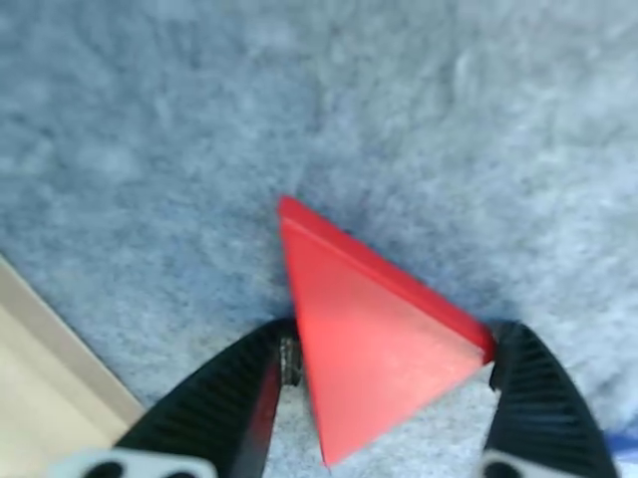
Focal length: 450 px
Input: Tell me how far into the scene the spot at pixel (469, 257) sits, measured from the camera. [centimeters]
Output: 10.3 cm
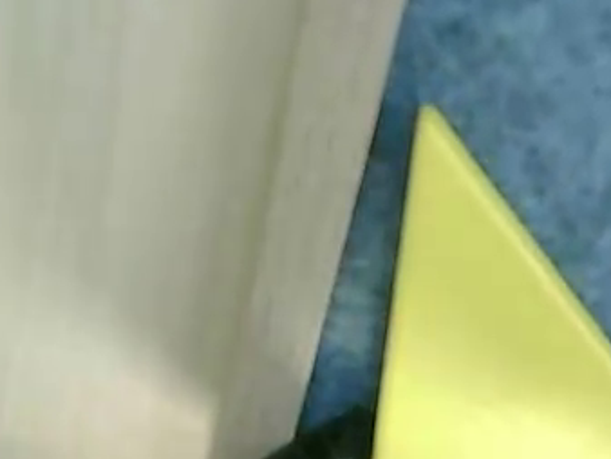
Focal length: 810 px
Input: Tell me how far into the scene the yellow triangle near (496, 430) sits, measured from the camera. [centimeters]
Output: 10.5 cm
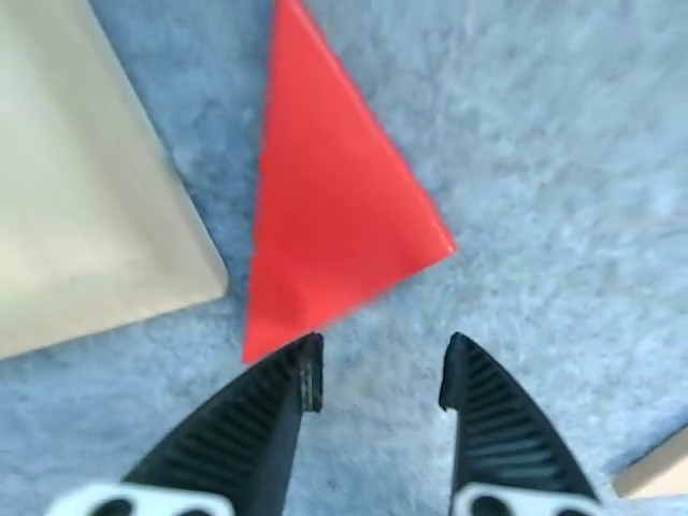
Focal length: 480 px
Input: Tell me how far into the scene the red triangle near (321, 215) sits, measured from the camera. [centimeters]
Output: 12.1 cm
